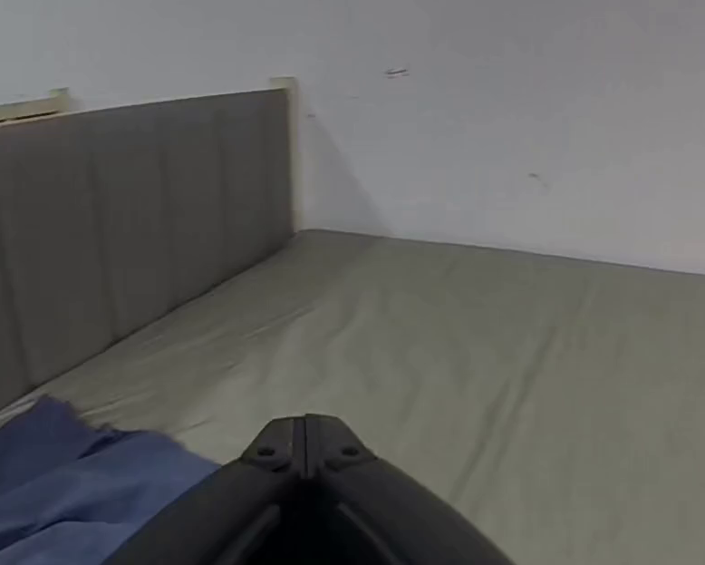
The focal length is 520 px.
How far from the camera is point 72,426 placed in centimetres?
53.1

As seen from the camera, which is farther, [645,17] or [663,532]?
[645,17]

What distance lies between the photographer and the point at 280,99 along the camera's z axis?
1.126 metres

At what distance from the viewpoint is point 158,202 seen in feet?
2.611

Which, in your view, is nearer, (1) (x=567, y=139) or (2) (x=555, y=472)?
(2) (x=555, y=472)

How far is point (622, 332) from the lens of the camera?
2.587 ft

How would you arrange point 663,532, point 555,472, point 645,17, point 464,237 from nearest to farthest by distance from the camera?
point 663,532 → point 555,472 → point 645,17 → point 464,237

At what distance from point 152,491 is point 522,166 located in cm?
97.8

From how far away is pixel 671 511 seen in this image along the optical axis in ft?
1.456

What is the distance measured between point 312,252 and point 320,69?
0.452 meters

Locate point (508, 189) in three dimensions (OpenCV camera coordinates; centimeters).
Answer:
(35.8, -20.2, 112.9)

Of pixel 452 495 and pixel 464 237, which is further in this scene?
pixel 464 237

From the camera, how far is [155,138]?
764 mm

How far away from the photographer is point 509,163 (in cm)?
110.7

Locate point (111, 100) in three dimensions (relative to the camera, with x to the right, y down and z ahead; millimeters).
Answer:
(-774, -574, 1455)

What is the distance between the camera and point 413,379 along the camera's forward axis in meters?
0.689

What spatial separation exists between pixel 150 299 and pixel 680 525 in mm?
805

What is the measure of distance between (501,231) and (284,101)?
59.5 cm

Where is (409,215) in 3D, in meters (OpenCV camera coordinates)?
(0.139, -0.161, 1.240)

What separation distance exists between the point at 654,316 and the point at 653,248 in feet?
0.949

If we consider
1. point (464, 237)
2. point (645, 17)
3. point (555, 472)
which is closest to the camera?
point (555, 472)

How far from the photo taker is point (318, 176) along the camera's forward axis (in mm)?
1288

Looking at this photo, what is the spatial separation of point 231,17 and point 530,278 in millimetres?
986
